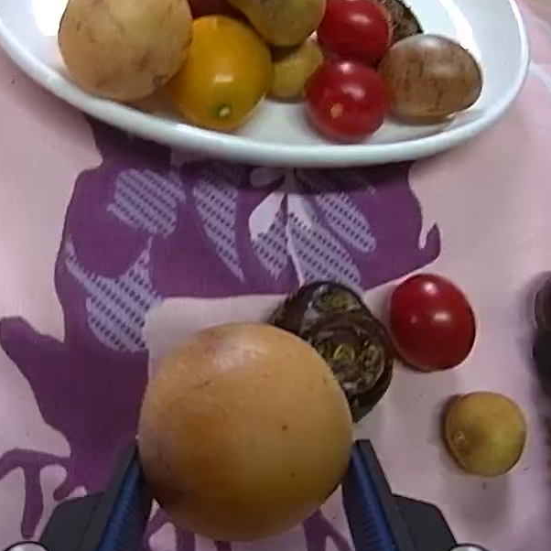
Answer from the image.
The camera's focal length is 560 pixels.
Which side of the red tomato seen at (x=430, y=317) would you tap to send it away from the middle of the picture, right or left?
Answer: left
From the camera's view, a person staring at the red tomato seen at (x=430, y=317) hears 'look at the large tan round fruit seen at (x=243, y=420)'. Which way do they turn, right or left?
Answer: left
